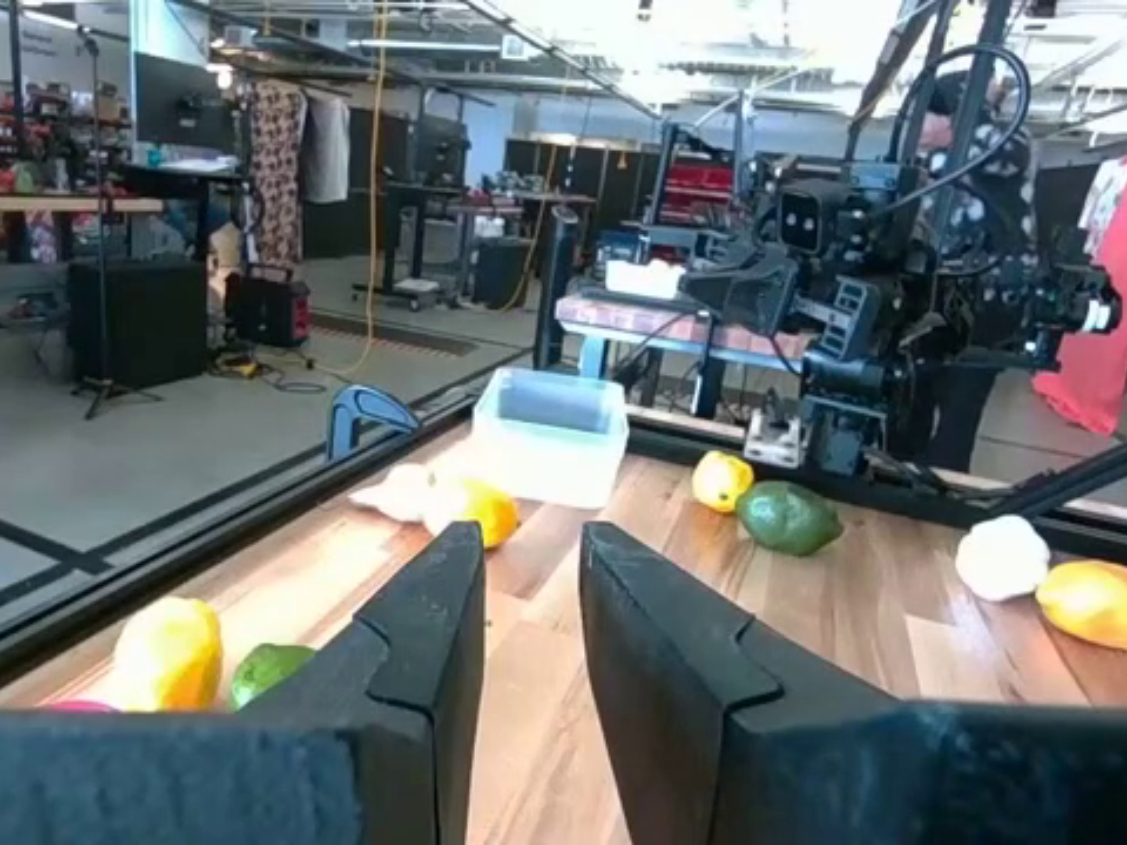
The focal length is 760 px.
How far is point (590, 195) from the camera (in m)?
4.95
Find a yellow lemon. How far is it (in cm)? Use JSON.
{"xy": [165, 670], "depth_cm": 31.8}
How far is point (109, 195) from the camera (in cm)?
333.5
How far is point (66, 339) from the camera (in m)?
3.60
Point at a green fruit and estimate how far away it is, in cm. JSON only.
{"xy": [790, 519], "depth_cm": 56.5}
